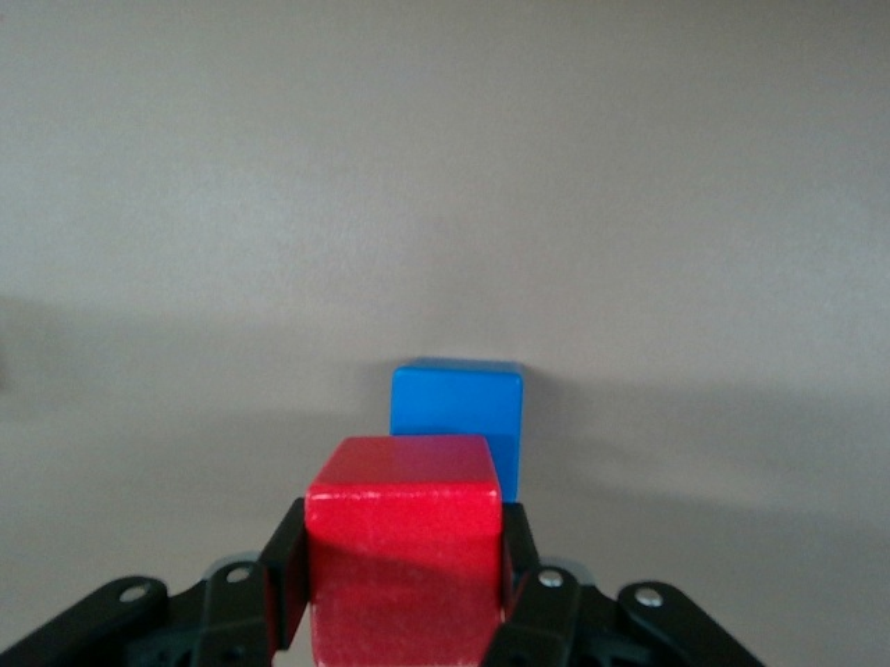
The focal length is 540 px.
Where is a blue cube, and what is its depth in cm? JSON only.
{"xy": [456, 417], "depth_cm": 20.1}
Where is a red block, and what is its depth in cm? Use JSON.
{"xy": [403, 535], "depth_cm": 13.7}
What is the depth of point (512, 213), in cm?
24.3
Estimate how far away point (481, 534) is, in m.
0.14
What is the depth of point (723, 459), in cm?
23.8
